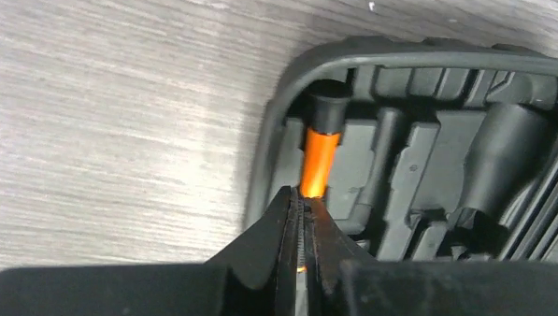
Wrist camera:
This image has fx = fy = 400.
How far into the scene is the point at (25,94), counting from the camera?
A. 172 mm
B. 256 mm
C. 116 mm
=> A
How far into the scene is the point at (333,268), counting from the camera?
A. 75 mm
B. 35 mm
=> A
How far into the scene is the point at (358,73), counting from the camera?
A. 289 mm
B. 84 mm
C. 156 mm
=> C
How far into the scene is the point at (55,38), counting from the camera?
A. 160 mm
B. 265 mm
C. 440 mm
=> A
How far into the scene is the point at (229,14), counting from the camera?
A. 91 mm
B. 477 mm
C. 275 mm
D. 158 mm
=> D
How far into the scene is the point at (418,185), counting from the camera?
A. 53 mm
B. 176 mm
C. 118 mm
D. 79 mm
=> B
